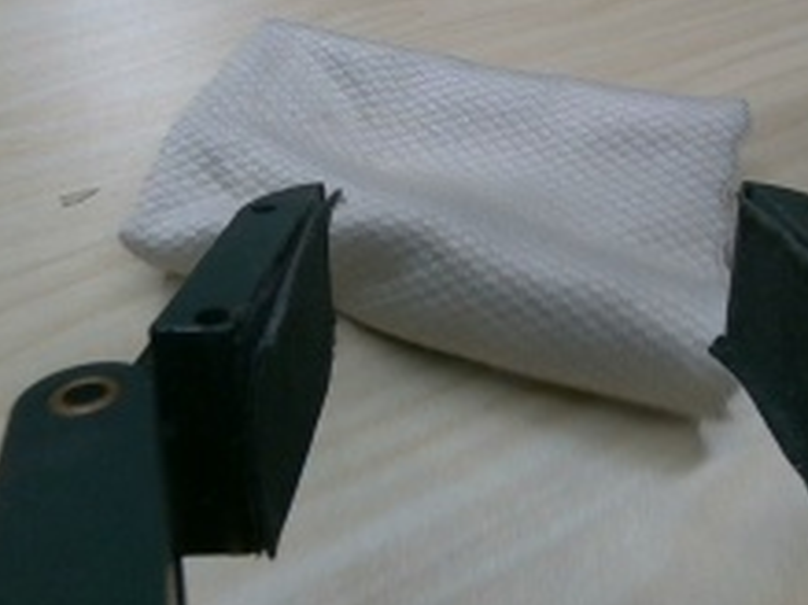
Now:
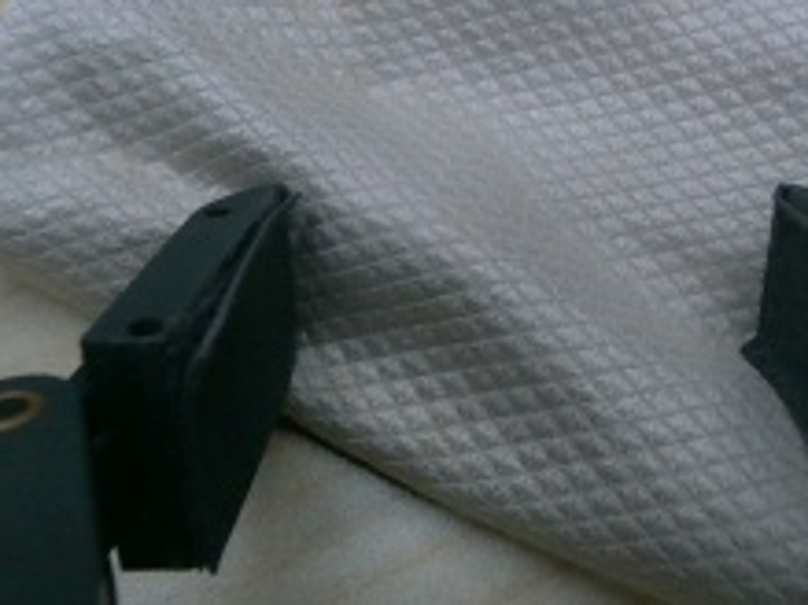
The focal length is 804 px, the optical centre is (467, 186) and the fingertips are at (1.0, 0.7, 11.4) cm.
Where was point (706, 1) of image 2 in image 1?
[567, 106]
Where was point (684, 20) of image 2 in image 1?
[557, 115]
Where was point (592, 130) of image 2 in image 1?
[511, 178]
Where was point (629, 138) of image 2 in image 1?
[533, 179]
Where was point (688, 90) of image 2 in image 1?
[564, 152]
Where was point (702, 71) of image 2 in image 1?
[571, 141]
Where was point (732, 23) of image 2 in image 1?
[583, 114]
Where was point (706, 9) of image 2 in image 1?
[568, 109]
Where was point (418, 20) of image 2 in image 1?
[403, 127]
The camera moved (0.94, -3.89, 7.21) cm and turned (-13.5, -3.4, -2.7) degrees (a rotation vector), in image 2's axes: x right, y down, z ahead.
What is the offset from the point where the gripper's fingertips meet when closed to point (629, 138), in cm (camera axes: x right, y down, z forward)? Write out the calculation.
Same point in image 1: (533, 179)
Lens distortion: small
Corrected for the turn = (533, 179) rotated by (13.5, 3.4, 2.7) degrees = (589, -11)
Disparity in y = -11 - 138 = -149 px
Pixels from centre = -11 - 186 = -197 px
Depth = (focal length · move down - pixels from centre · move ahead) / disparity = (804 · (-3.89) - (-197) · 7.21) / (-149) = (-3127.56 - (-1420.37)) / (-149) = -1707.19 / (-149) = 11.5 cm
Right of the camera = (x - centre x) · depth / focal length = (629 - 467) · 11.5 / 804 = 2.3 cm
Down from the camera = (y - centre y) · depth / focal length = (138 - 186) · 11.5 / 804 = -0.7 cm
Offset = (right, down, depth) - fingertips = (2.3, -0.7, 11.5) - (1.0, 0.7, 11.4) = (1.3, -1.4, 0.1) cm
Between the fingers? maybe
